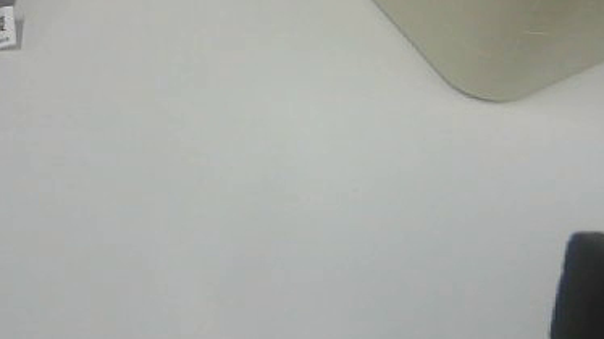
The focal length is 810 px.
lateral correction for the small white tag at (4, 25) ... Left 13.3 centimetres.
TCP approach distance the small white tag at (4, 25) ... 35.2 centimetres.
